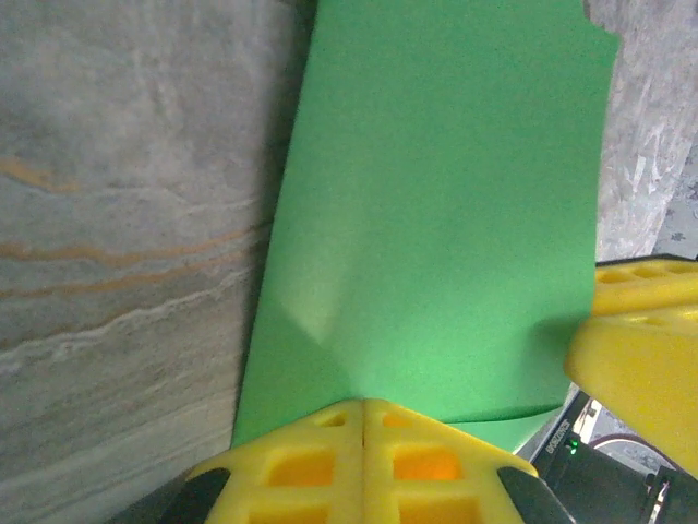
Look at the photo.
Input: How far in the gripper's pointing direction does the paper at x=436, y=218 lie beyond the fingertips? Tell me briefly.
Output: Approx. 1.1cm.
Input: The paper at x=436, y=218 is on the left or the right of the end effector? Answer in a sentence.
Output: Pretty sure it's right.
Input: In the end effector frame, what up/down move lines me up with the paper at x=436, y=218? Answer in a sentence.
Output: Offset is 4.3cm up.
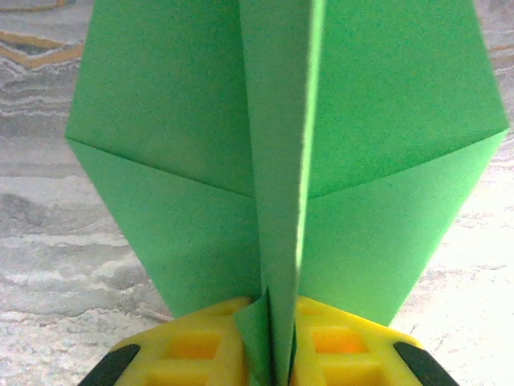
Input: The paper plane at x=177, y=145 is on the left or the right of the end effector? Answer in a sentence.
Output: Pretty sure it's left.
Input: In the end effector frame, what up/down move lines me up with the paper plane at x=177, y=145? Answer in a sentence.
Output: Offset is 4.9cm up.
